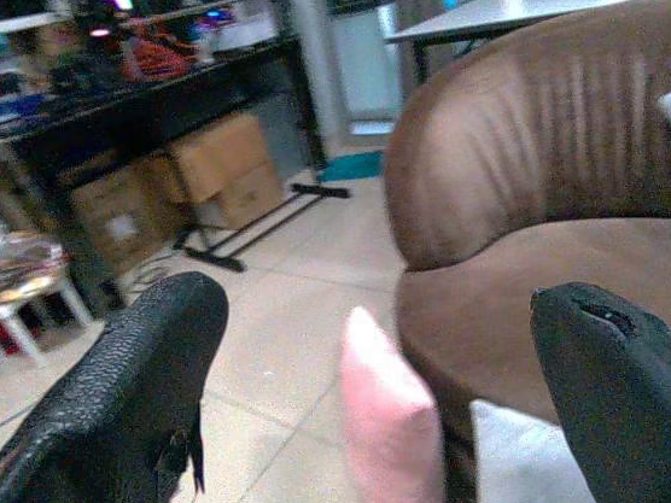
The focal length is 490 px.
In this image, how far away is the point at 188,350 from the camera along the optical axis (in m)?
0.081

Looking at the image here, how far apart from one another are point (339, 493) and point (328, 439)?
14.0 cm

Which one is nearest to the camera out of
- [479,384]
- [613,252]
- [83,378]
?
[83,378]

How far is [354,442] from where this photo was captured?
32.91 inches

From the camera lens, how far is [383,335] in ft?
2.803

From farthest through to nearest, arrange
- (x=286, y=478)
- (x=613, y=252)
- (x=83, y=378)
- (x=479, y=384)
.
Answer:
1. (x=286, y=478)
2. (x=613, y=252)
3. (x=479, y=384)
4. (x=83, y=378)

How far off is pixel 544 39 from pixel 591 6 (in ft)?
0.627

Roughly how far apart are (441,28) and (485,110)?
45.1cm

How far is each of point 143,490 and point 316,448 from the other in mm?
1109

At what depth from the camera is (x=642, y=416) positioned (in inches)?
2.60

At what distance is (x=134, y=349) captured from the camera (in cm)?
6.9

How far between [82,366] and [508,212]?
3.208ft

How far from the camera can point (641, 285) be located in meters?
0.727

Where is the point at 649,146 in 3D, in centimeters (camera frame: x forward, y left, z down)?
(88.1, -56.5, -18.8)

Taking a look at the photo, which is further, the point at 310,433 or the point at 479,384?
the point at 310,433

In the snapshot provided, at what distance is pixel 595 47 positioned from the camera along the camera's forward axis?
91.2 centimetres

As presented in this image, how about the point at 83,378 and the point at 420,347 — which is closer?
the point at 83,378

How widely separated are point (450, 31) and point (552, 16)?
0.770 feet

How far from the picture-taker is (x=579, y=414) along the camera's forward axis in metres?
0.084

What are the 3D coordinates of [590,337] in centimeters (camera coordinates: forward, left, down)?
(7.9, -4.1, 1.4)

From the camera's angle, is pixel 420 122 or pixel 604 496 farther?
pixel 420 122

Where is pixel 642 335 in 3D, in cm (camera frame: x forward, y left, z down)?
(7.2, -4.5, 1.3)

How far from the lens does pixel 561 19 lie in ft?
3.169
